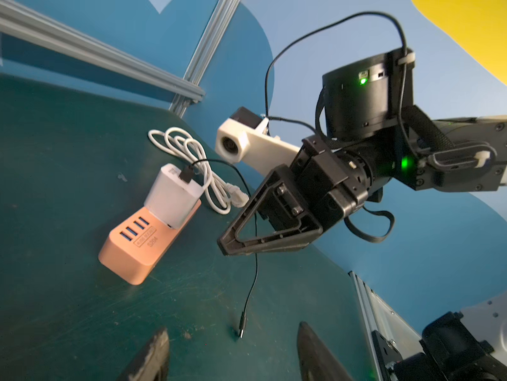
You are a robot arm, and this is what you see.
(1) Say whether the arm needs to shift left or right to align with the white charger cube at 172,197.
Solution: Left
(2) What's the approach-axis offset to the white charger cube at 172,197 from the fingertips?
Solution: Approx. 0.145 m
